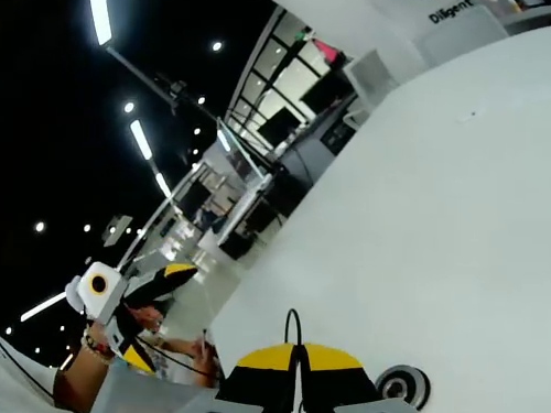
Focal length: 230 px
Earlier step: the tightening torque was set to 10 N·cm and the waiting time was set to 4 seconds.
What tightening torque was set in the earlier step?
The tightening torque was set to 10 N·cm.
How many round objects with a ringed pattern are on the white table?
Just one
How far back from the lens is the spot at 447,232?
0.192 m
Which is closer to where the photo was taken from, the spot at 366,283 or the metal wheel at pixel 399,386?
The metal wheel at pixel 399,386
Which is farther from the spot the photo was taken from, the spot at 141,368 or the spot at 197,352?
The spot at 197,352
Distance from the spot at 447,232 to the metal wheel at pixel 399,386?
0.162 m
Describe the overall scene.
The view is tilted and shows a large white tabletop in an office or lab with a dark ceiling and bright lights. Desks and monitors are in the background, and a person's hands and arms can be seen on the left.
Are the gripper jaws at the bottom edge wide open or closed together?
The jaws are closed together.
